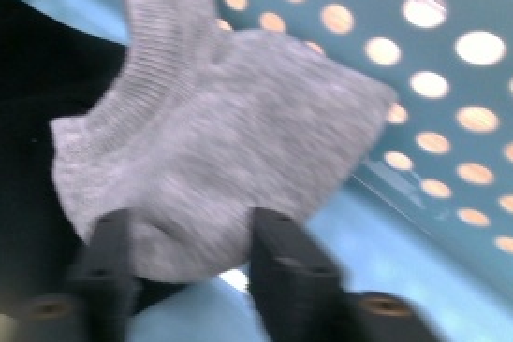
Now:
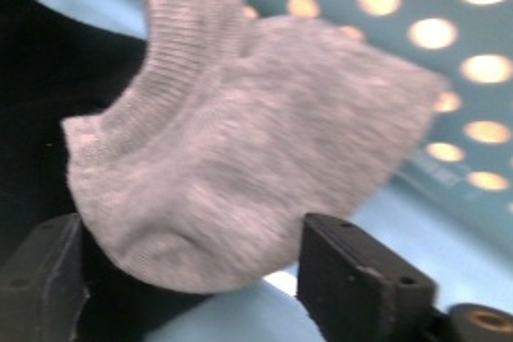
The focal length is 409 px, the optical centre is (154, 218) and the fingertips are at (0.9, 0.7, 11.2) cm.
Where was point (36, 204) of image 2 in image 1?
[19, 196]
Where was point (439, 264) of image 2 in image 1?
[393, 264]
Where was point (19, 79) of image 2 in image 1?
[8, 77]
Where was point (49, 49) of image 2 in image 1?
[37, 50]
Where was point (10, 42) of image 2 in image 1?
[1, 41]
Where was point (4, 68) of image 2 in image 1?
out of view
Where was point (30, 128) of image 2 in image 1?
[16, 123]
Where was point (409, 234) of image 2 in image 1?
[368, 236]
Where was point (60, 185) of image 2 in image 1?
[44, 179]
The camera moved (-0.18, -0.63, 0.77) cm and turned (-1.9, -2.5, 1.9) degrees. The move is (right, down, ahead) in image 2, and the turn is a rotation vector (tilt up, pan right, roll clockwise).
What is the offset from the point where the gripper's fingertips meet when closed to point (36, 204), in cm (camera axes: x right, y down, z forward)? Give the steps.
Match in image 1: (19, 196)
Lens distortion: small
With the camera's turn undone = (19, 196) rotated by (1.9, 2.5, -1.9) degrees = (37, 187)
Parallax in y = 187 − 204 = -17 px
Pixels from centre = 187 − 218 = -31 px
Depth = (focal length × move down − pixels from centre × move ahead) / parallax = (409 × (-0.63) − (-31) × 0.77) / (-17) = (-257.67 − (-23.87)) / (-17) = -233.8 / (-17) = 13.8 cm
Right of the camera = (x − centre x) × depth / focal length = (36 − 154) × 13.8 / 409 = -4.0 cm
Down from the camera = (y − centre y) × depth / focal length = (204 − 218) × 13.8 / 409 = -0.5 cm
Offset = (right, down, depth) − fingertips = (-4.0, -0.5, 13.8) − (0.9, 0.7, 11.2) = (-4.9, -1.2, 2.6) cm
If I closed now, would that point be between the fingertips? no
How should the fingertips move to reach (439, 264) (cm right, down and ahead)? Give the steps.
Match in image 1: (393, 264)
Lens distortion: small
With the camera's turn undone = (393, 264) rotated by (1.9, 2.5, -1.9) degrees = (418, 243)
Parallax in x = 418 − 439 = -21 px
Pixels from centre = 418 − 154 = 264 px
Depth = (focal length × move right − pixels from centre × move ahead) / parallax = (409 × (-0.18) − 264 × 0.77) / (-21) = (-73.62 − 203.28) / (-21) = -276.9 / (-21) = 13.2 cm
Right of the camera = (x − centre x) × depth / focal length = (439 − 154) × 13.2 / 409 = 9.2 cm
Down from the camera = (y − centre y) × depth / focal length = (264 − 218) × 13.2 / 409 = 1.5 cm
Offset = (right, down, depth) − fingertips = (9.2, 1.5, 13.2) − (0.9, 0.7, 11.2) = (8.3, 0.8, 2.0) cm
If I closed now, would that point be between the fingertips? no
